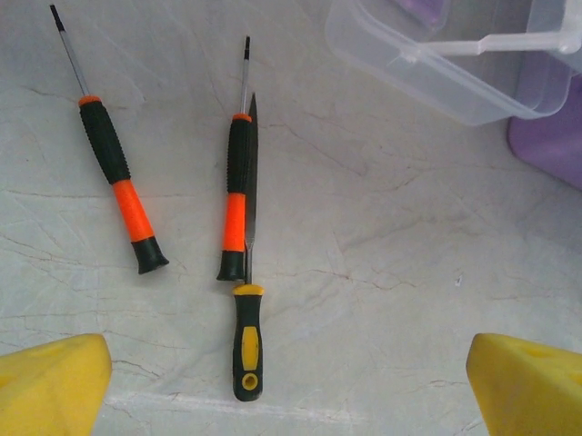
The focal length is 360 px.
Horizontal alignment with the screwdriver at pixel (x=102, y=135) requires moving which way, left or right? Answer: left
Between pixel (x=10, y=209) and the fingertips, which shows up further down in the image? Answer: the fingertips
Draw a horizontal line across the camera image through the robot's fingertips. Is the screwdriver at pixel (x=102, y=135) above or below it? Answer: above
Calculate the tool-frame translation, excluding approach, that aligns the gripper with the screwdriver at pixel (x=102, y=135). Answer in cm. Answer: 9.3 centimeters to the left / 3.2 centimeters up
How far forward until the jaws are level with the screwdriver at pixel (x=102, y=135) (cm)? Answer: 11.2 centimeters
